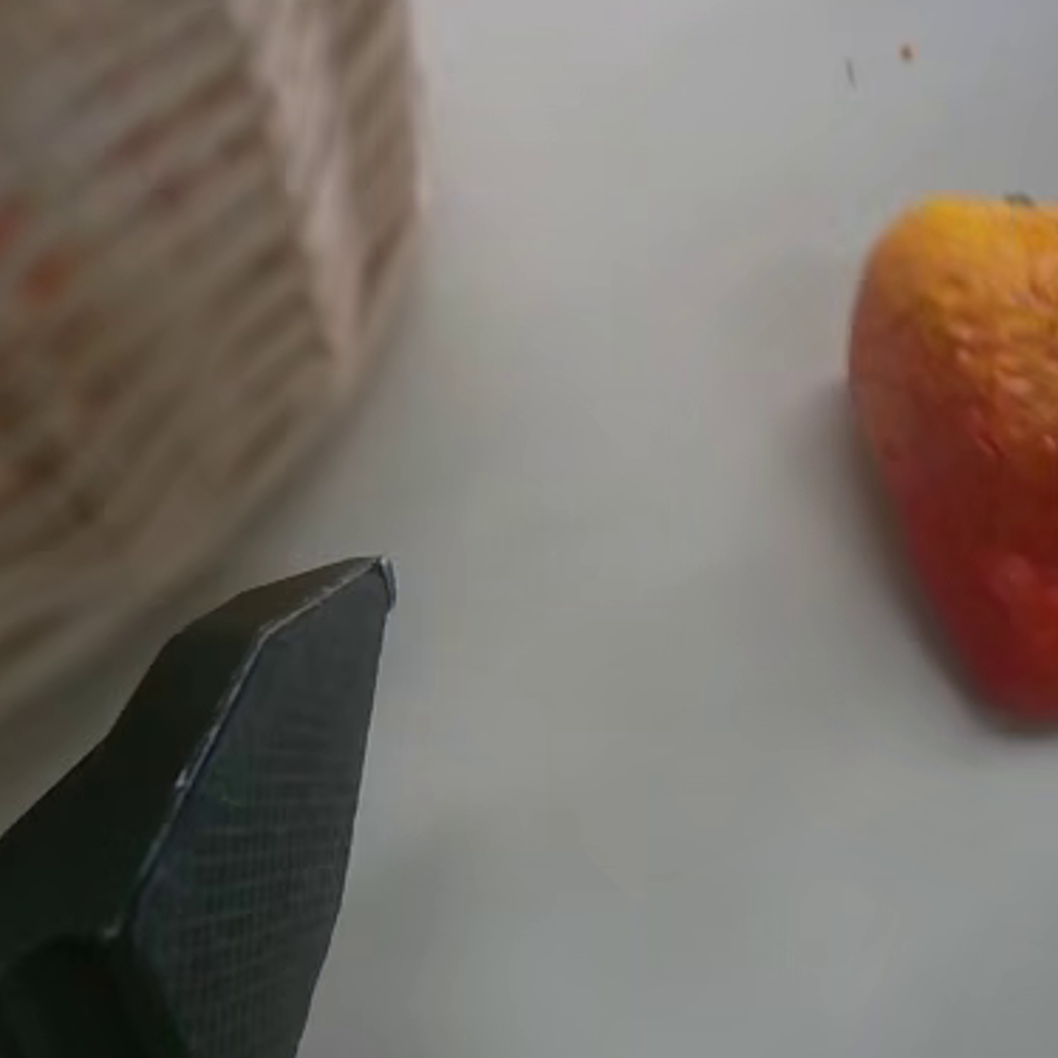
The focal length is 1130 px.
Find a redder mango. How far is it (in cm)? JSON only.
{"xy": [1048, 352], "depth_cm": 14.2}
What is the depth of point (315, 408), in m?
0.161
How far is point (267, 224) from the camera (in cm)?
12.6
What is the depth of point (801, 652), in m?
0.167
